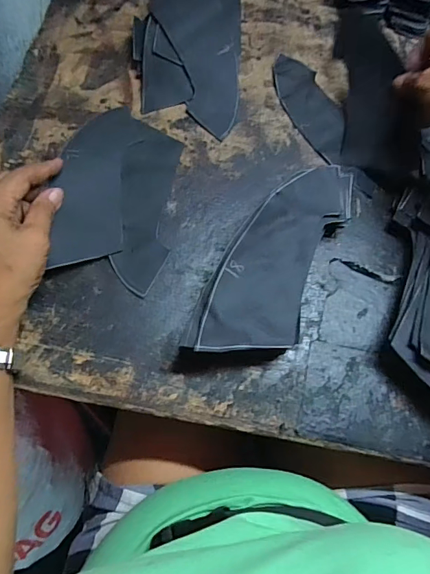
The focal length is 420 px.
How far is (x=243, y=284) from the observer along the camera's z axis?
0.327 meters

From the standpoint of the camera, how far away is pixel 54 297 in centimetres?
34.4

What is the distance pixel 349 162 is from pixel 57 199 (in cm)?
28.1

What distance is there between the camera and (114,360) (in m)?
0.333

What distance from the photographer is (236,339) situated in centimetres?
31.4

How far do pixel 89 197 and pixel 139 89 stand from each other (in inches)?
5.70

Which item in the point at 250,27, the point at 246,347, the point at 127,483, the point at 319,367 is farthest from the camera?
the point at 250,27

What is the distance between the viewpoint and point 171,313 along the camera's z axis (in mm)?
351

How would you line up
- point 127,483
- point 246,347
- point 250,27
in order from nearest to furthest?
1. point 246,347
2. point 127,483
3. point 250,27

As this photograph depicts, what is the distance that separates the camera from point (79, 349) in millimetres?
333

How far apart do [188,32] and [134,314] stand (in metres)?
0.294

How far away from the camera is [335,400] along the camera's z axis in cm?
34.0

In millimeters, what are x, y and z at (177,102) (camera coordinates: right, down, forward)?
(-39, -191, 420)

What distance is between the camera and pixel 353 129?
0.422 meters

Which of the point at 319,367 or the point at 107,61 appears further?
the point at 107,61

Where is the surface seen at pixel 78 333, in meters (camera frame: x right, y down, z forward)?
(-0.111, 0.038, 0.337)

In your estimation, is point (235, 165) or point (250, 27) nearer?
point (235, 165)

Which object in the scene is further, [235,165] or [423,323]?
[235,165]

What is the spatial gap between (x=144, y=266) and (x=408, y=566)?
0.265 m

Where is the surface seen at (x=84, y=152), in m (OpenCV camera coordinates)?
(-0.120, -0.124, 0.374)

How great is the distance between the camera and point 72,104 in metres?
0.411

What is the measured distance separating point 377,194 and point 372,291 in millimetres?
103

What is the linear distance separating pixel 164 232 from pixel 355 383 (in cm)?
20.6
